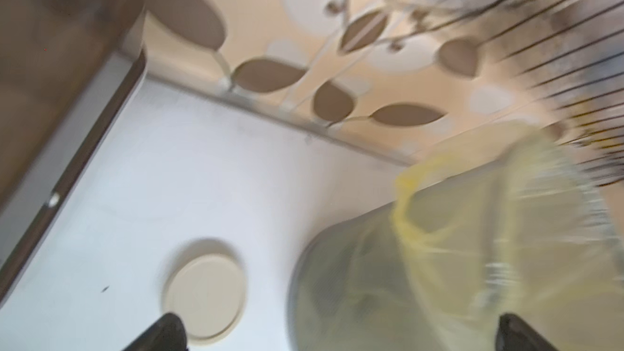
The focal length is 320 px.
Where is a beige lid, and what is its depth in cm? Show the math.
Pixel: (206, 289)
Opposite edges: (184, 265), (233, 327)
Span in the image = √((233 - 184)² + (327 - 265)²) = 79 px
Actual span ≈ 8.0 cm
Distance from the camera = focal length × actual span / span in the image = 320 × 8.0 / 79 = 32.4 cm
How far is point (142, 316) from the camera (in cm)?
29.3
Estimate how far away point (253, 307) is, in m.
0.355
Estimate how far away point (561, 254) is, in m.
0.335
